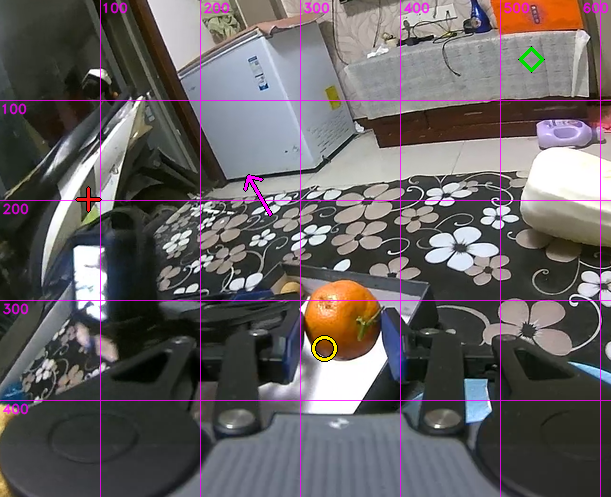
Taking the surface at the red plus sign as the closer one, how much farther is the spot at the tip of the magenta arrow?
49.1 inches
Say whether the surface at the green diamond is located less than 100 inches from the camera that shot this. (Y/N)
Y
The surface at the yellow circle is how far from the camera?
5.3 inches
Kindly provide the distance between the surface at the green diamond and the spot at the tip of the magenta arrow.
71.1 inches
